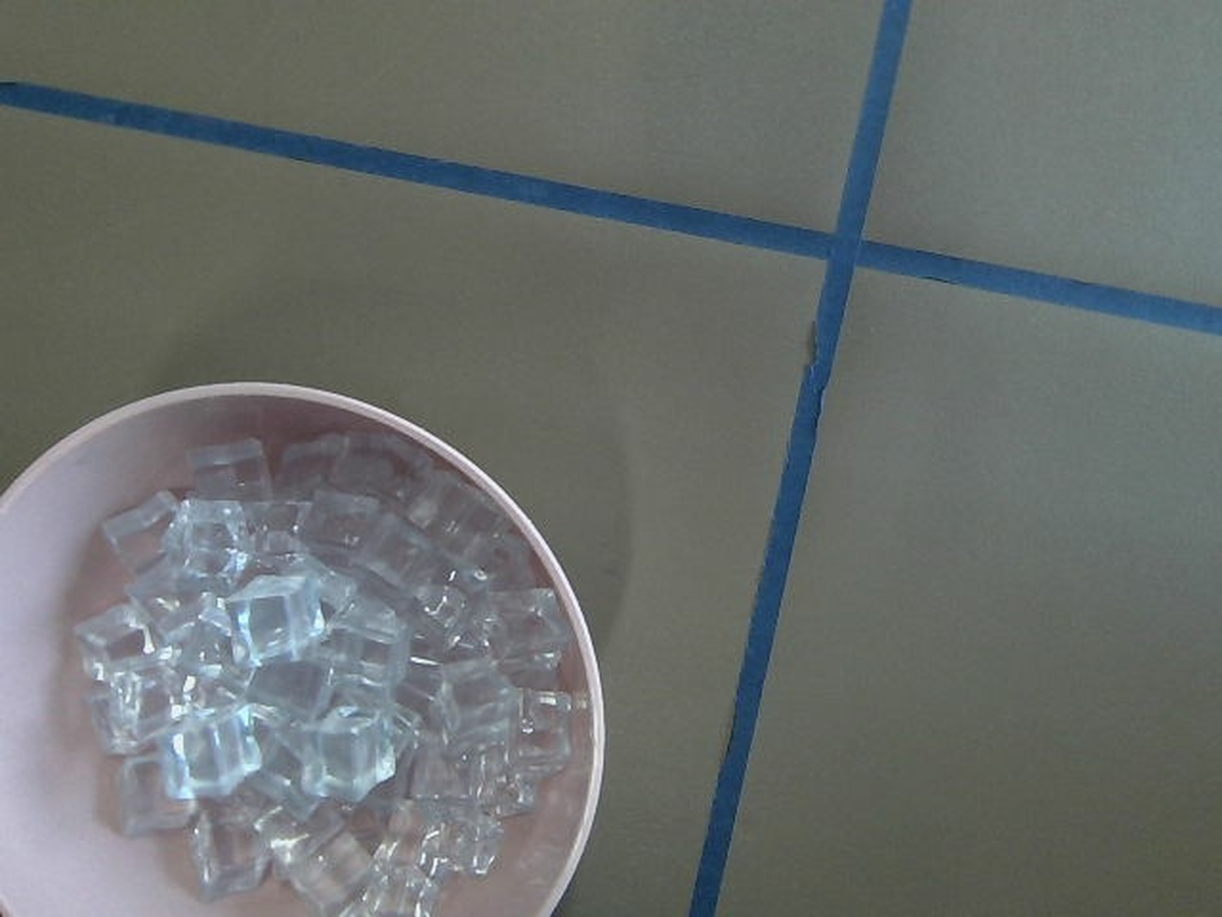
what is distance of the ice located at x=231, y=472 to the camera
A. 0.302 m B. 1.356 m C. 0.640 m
A

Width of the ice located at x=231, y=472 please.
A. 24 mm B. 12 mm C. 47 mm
A

